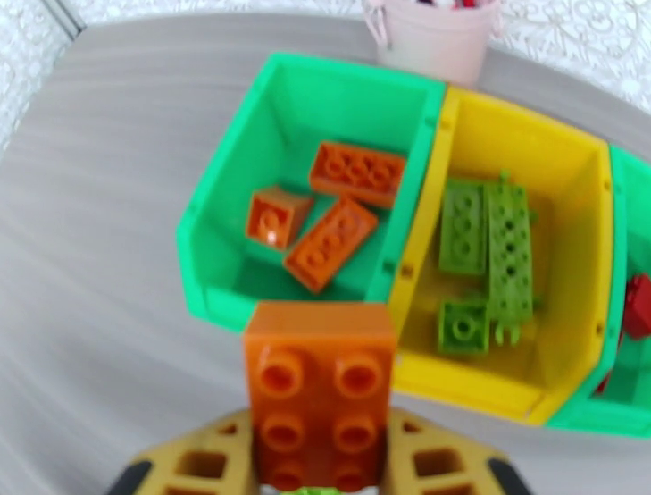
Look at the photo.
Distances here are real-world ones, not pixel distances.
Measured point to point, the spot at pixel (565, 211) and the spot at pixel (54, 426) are 47.8 centimeters apart.
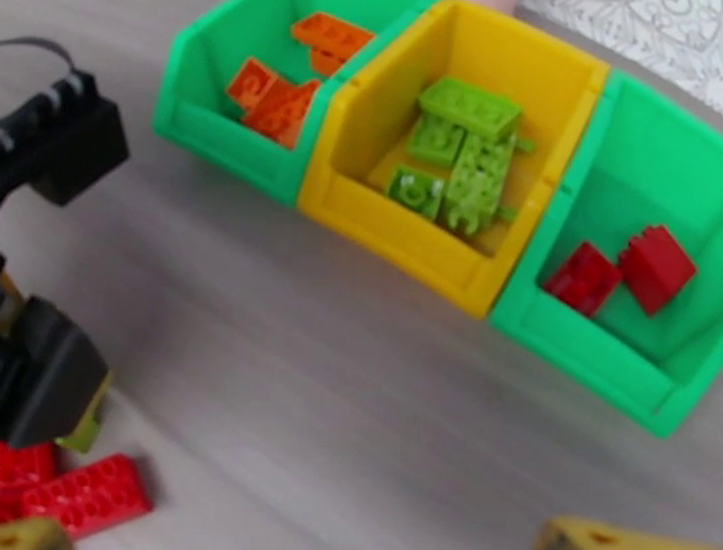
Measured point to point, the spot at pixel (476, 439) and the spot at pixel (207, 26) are 29.3 centimeters apart.
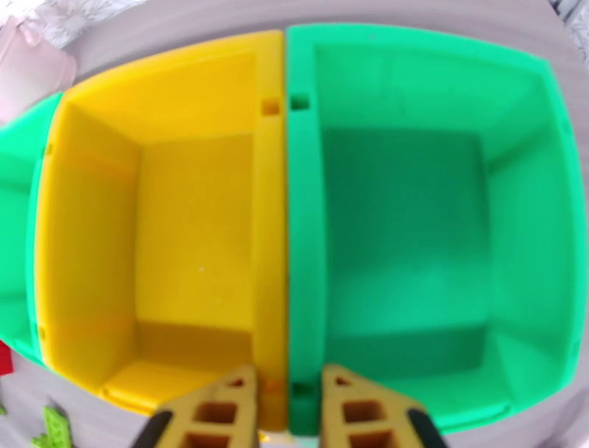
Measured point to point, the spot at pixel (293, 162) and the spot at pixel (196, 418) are 7.7 centimeters apart.
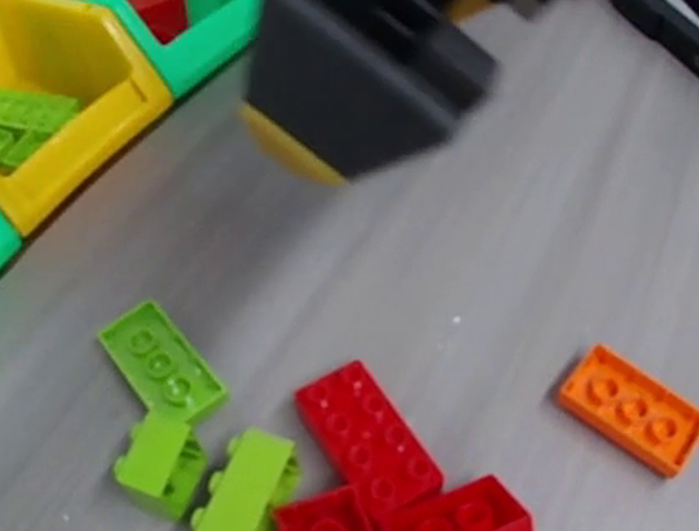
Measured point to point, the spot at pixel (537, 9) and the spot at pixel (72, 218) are 29.1 centimeters apart.
